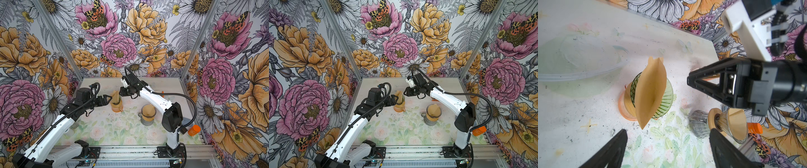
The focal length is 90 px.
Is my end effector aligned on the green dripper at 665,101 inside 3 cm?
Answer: no
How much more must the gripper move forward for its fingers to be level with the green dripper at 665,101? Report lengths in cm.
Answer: 10.8
